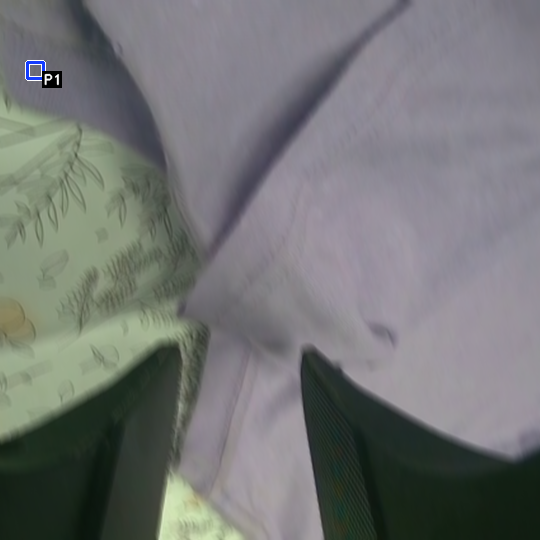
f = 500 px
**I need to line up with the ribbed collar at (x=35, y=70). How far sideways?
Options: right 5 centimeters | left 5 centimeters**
left 5 centimeters

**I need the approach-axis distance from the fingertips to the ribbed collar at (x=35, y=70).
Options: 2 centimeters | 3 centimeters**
3 centimeters

